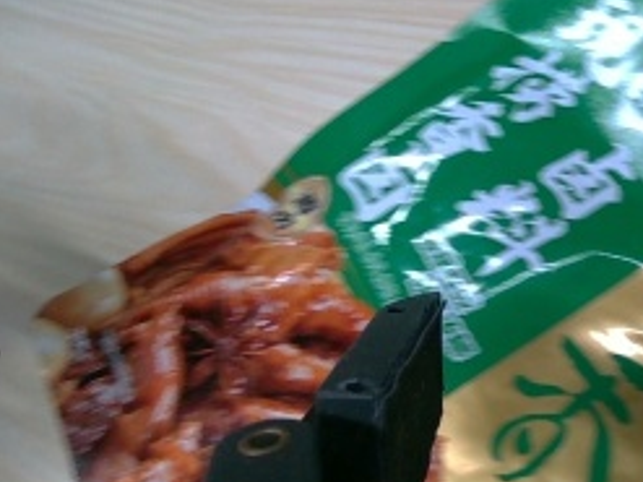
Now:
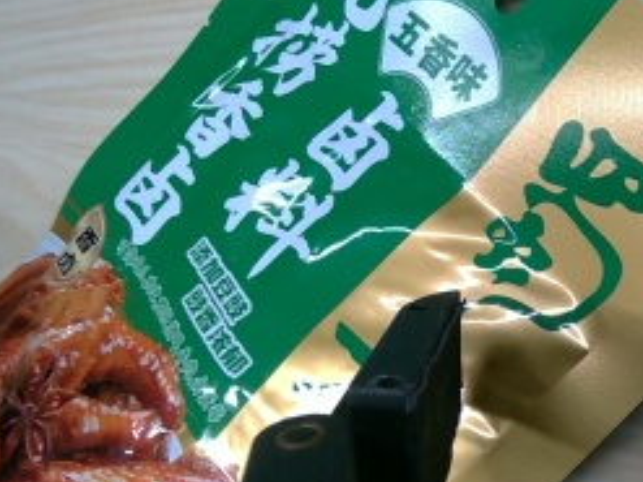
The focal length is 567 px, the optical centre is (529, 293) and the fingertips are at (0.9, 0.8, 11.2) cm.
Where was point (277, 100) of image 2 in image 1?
[515, 125]
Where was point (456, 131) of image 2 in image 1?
out of view
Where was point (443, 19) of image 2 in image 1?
out of view
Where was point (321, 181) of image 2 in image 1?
[553, 206]
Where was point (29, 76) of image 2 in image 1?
[254, 50]
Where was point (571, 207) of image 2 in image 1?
out of view
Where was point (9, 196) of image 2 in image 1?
[219, 150]
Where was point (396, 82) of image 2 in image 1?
[632, 138]
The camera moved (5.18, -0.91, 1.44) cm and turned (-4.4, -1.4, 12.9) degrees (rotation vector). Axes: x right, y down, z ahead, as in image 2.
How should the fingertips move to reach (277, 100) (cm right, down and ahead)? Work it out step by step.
Same point in image 1: (515, 125)
Lens distortion: small
Corrected for the turn = (515, 125) rotated by (4.4, 1.4, -12.9) degrees = (486, 83)
Shift in x = 486 - 277 = 209 px
Pixels from centre = 486 - 529 = -43 px
Depth = (focal length × move right - pixels from centre × move ahead) / shift = (567 × 5.18 - (-43) × 1.44) / 209 = (2937.06 - (-61.92)) / 209 = 2998.98 / 209 = 14.3 cm
Right of the camera = (x - centre x) × depth / focal length = (277 - 529) × 14.3 / 567 = -6.4 cm
Down from the camera = (y - centre y) × depth / focal length = (100 - 293) × 14.3 / 567 = -4.9 cm
From the fingertips = (right, down, depth) - fingertips = (-6.4, -4.9, 14.3) - (0.9, 0.8, 11.2) = (-7.3, -5.7, 3.1) cm
Would the fingertips close on that exact spot? no
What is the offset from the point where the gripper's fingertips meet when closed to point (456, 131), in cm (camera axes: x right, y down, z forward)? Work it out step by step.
Same point in image 1: out of view, so can't triangulate
Depth by eye ≈ 12.6 cm
Right of the camera = (x - centre x) × depth / focal length = (456 - 529) × 12.6 / 567 = -1.6 cm
Down from the camera = (y - centre y) × depth / focal length = (131 - 293) × 12.6 / 567 = -3.6 cm
From the fingertips = (right, down, depth) - fingertips = (-1.6, -3.6, 12.6) - (0.9, 0.8, 11.2) = (-2.5, -4.4, 1.4) cm
Would the fingertips close on that exact spot? no
